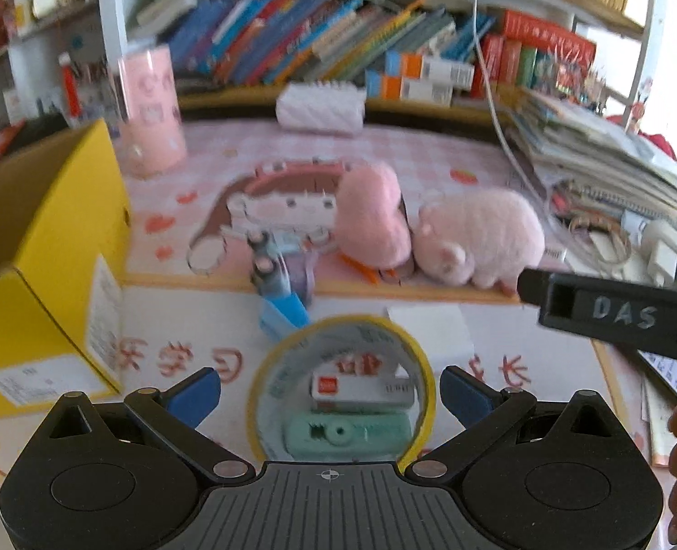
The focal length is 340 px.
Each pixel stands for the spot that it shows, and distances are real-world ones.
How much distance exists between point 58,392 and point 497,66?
740mm

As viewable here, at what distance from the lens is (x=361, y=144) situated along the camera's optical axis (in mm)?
442

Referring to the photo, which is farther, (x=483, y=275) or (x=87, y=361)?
(x=483, y=275)

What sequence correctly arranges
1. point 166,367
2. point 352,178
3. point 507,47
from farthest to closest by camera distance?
point 507,47
point 352,178
point 166,367

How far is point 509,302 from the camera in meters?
0.252

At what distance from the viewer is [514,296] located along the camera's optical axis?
0.256m

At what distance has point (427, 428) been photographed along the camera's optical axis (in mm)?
126

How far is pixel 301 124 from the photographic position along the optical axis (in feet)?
1.460

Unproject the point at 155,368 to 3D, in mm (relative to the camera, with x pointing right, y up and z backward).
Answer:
(-121, -61, -196)

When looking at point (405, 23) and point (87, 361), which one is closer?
point (87, 361)

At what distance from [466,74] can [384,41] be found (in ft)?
0.480

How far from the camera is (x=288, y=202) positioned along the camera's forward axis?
0.333m

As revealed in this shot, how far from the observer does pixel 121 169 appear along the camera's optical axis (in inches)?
15.36

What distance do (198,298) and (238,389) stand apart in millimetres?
84

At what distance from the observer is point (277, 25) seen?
457mm

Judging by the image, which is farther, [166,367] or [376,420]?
[166,367]

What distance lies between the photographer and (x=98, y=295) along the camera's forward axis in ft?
0.607

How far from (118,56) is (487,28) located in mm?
629

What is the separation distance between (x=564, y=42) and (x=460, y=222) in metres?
0.558

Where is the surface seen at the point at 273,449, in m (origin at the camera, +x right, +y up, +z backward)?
(-0.030, -0.081, -0.142)

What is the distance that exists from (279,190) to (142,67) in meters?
0.222

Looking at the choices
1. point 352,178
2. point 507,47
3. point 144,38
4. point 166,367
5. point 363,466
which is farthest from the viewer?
point 507,47

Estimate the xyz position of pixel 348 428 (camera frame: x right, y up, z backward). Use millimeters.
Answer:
(5, -78, -161)
